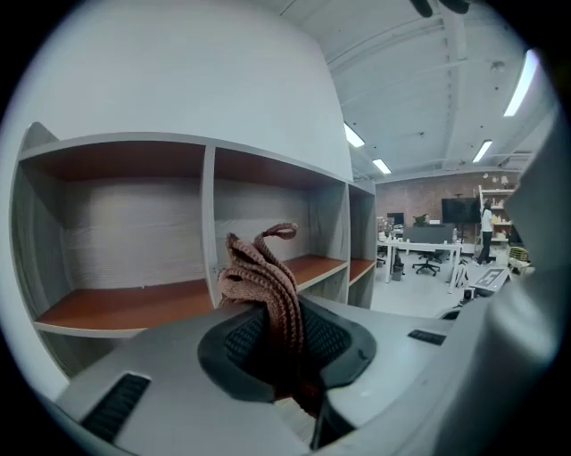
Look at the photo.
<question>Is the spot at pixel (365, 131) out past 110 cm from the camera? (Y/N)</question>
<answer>Y</answer>
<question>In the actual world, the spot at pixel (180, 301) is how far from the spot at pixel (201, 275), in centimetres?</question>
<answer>Around 9 cm.</answer>
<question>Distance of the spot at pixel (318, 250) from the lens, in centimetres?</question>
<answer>I'd estimate 41 cm.</answer>
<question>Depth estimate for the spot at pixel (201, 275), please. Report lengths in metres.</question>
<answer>Its depth is about 0.24 m.</answer>
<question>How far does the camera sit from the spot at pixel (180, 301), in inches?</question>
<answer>The depth is 6 in.</answer>
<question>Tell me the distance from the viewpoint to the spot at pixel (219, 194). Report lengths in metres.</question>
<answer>Depth: 0.27 m.</answer>
